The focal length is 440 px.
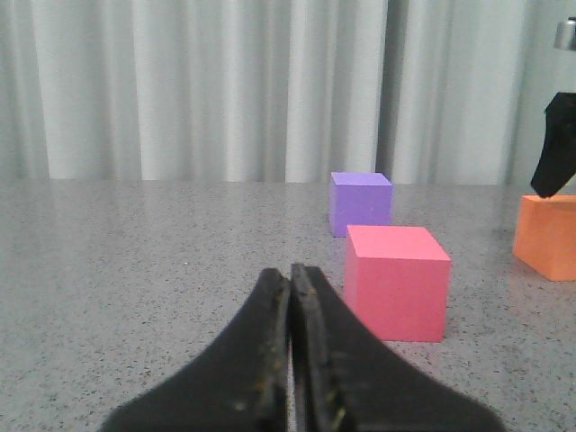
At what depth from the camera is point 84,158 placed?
70.8cm

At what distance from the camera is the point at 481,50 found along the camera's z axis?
0.681 metres

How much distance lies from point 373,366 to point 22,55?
2.528 ft

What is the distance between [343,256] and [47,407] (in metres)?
0.271

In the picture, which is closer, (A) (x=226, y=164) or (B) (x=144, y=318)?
(B) (x=144, y=318)

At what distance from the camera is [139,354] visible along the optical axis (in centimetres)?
27.9

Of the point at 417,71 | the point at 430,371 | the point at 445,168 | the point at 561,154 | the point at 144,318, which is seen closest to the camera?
the point at 430,371

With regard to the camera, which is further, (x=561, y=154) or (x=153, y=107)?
(x=153, y=107)

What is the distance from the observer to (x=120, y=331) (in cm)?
30.2

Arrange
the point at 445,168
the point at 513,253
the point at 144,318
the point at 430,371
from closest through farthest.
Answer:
1. the point at 430,371
2. the point at 144,318
3. the point at 513,253
4. the point at 445,168

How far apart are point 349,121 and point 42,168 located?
1.633 feet

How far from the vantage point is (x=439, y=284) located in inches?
11.18

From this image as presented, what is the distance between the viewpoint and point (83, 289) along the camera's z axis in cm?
35.9

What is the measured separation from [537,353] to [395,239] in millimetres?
114

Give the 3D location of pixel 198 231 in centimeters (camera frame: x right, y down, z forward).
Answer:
(-10.0, 3.9, 48.7)

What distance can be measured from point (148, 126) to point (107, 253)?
1.002 ft

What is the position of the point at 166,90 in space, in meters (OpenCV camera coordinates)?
(-0.189, -0.162, 0.681)

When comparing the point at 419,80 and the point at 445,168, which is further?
the point at 445,168

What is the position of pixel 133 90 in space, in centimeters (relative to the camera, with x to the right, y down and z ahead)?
(-23.9, -16.3, 68.4)

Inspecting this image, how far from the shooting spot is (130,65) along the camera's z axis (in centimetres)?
67.5

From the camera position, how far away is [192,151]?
2.372 ft

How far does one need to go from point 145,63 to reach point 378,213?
0.419 metres

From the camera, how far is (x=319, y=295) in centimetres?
10.1
